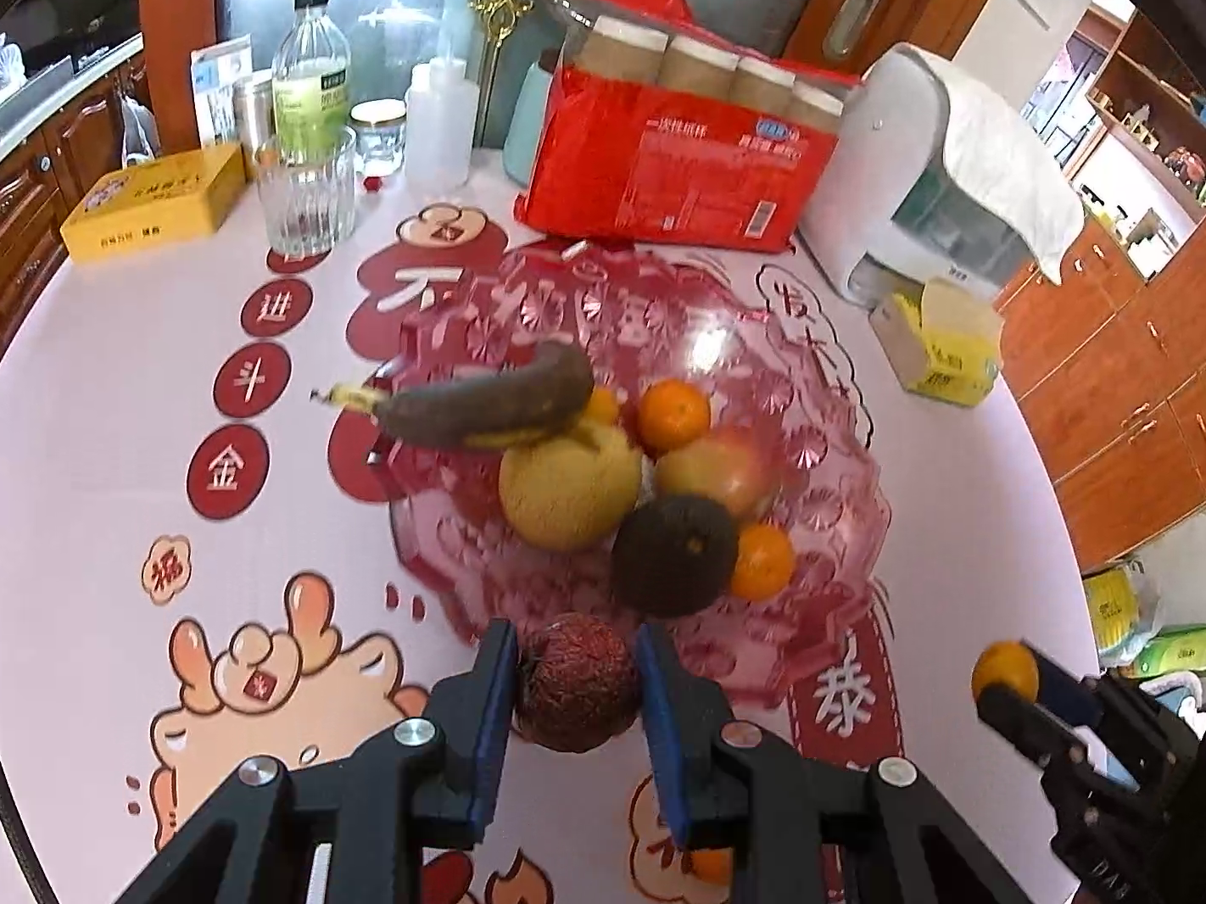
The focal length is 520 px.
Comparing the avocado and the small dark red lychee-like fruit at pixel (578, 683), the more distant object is the avocado.
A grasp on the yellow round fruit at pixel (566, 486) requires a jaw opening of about 69 mm.
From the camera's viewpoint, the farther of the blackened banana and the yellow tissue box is the yellow tissue box.
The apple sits 255 mm from the camera.
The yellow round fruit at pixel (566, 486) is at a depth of 228 mm.
